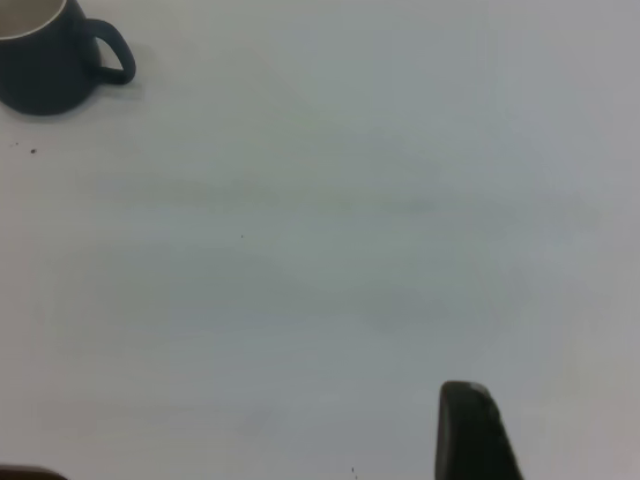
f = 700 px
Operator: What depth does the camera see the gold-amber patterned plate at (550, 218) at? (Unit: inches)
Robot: No gold-amber patterned plate in this image.
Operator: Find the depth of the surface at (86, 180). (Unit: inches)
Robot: 21.9 inches.
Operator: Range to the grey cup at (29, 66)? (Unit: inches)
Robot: 20.7 inches.
